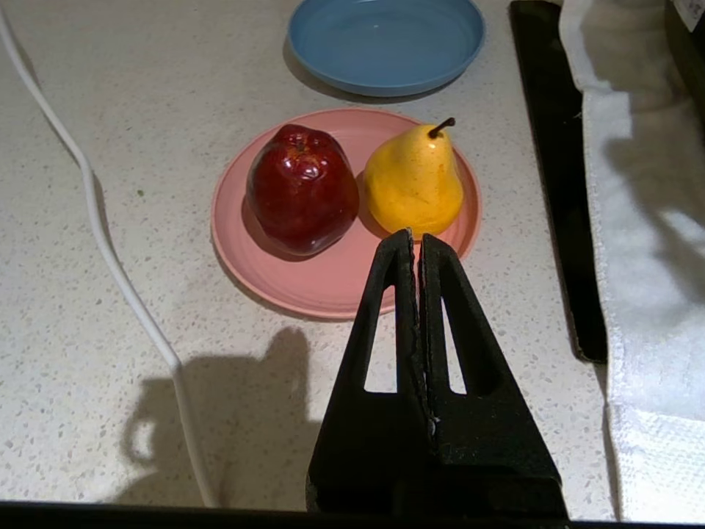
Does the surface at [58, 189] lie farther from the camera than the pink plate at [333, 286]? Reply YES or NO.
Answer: YES
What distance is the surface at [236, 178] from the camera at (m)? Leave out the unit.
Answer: 0.344
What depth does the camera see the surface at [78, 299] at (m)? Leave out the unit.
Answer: 0.313
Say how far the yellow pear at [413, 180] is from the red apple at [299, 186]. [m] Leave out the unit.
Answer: 0.073
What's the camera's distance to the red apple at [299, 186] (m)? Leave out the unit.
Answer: 0.285
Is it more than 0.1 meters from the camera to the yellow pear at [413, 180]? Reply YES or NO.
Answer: YES
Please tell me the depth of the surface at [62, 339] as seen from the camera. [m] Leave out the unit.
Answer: 0.298
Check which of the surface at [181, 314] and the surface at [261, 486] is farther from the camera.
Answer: surface at [181, 314]
